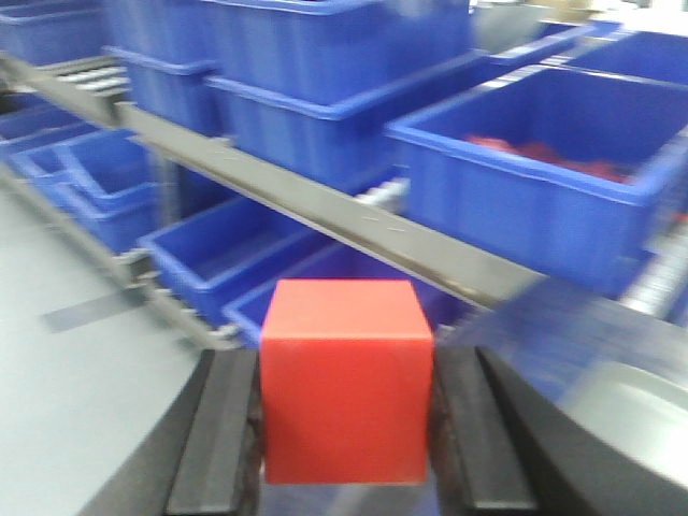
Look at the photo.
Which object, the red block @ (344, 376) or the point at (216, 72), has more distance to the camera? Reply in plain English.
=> The point at (216, 72) is the farther one.
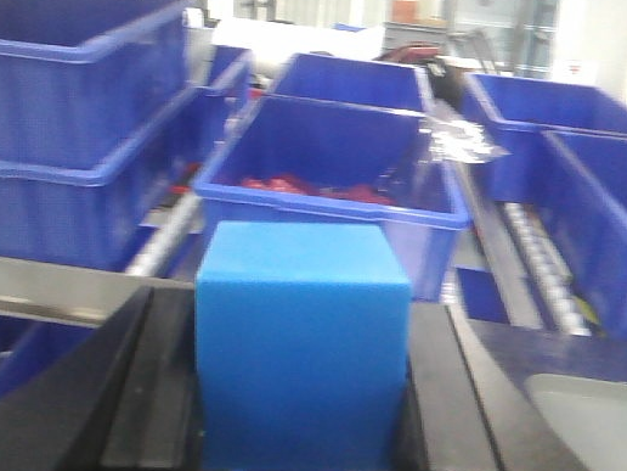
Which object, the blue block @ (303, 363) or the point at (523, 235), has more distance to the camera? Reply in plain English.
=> The point at (523, 235) is the farther one.
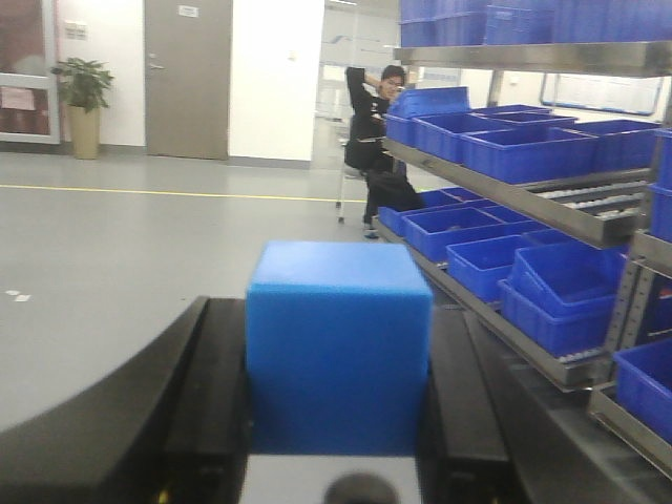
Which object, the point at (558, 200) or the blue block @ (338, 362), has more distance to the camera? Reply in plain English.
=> The point at (558, 200) is the farther one.
